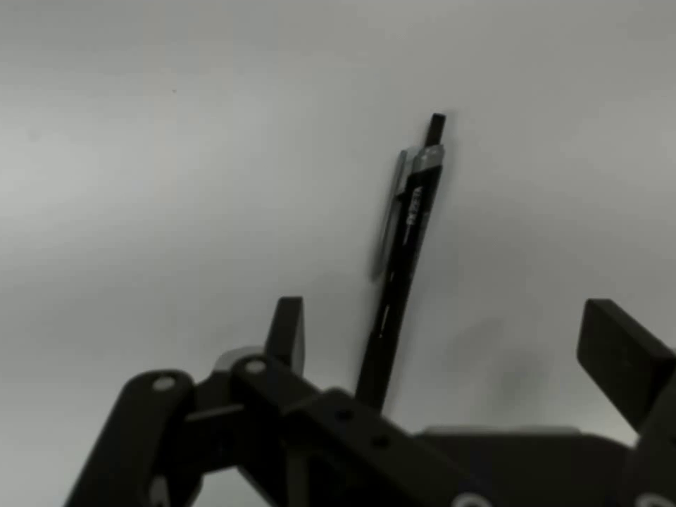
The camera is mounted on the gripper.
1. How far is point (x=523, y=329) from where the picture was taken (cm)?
From the lens, point (x=523, y=329) is about 19.5 cm away.
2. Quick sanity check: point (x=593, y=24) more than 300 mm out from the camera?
no
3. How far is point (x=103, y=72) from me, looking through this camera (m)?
The camera is separated from point (x=103, y=72) by 0.176 m.
